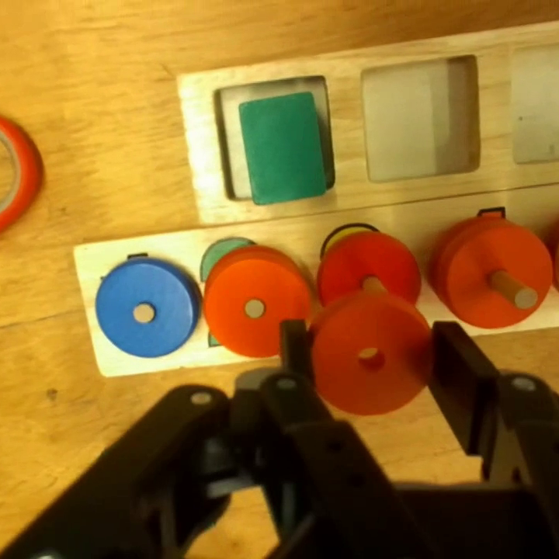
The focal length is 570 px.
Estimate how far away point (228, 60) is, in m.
0.206
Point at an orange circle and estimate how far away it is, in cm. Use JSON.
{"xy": [359, 384], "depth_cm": 16.2}
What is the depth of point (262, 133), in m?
0.178
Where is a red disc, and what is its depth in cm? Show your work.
Location: (367, 260)
Edge pixels: (318, 268), (417, 267)
Size in pixels = sqrt((417 - 318)^2 + (268 - 267)^2) = 99 px
Physical size ≈ 3.5 cm
Depth = focal length * physical size / size in pixels = 570 * 3.5 / 99 = 20.2 cm
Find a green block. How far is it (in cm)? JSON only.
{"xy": [282, 147], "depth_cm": 17.9}
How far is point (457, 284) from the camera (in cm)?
19.1
